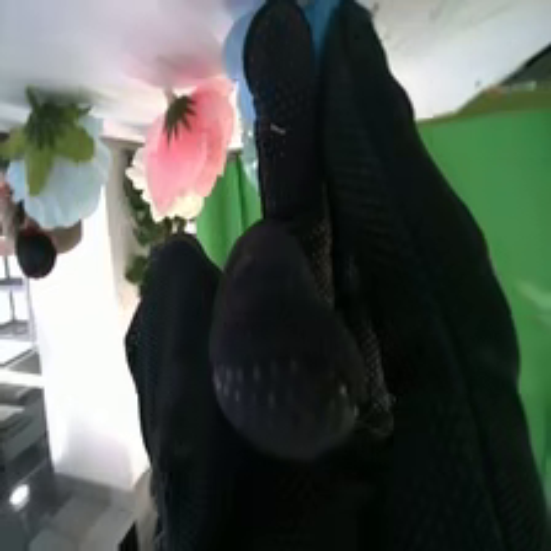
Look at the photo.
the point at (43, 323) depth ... 272cm
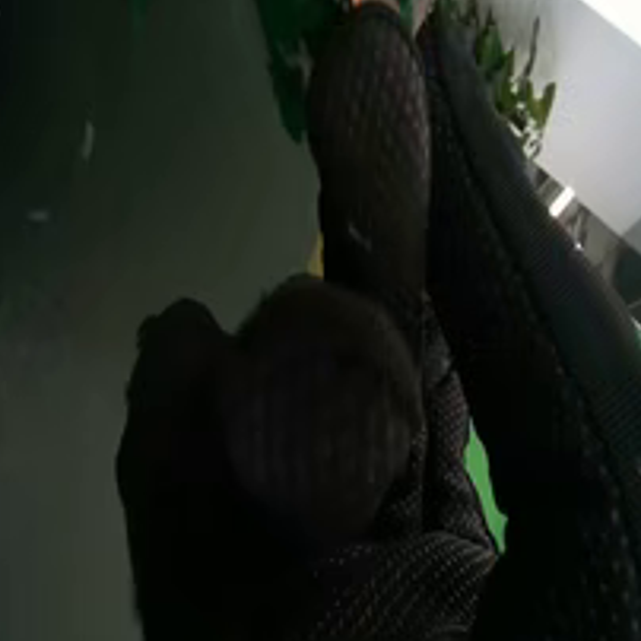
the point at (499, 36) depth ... 272cm
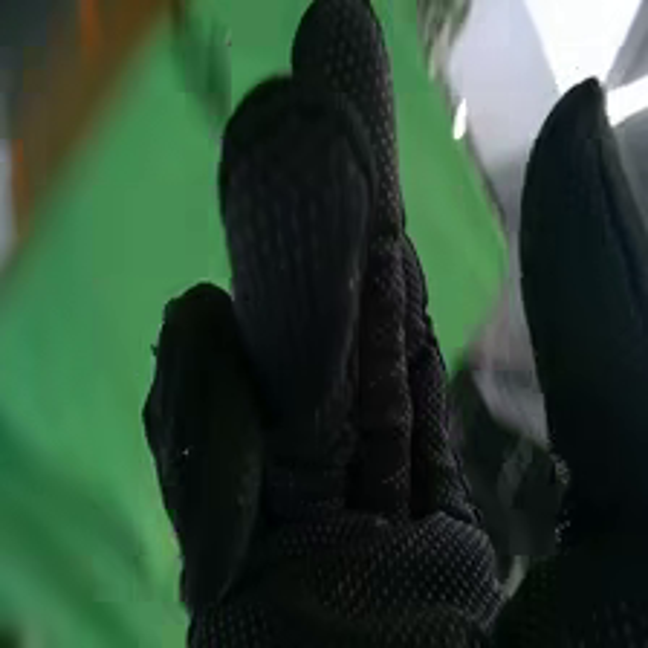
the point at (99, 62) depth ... 33cm
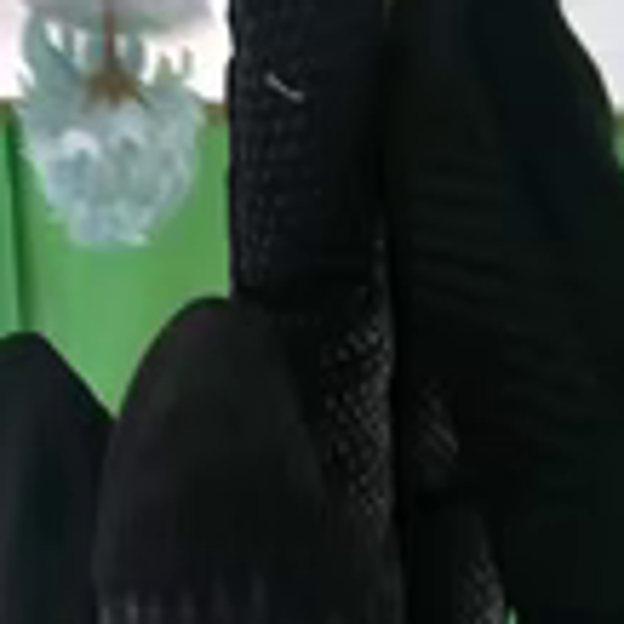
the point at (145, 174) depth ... 16cm
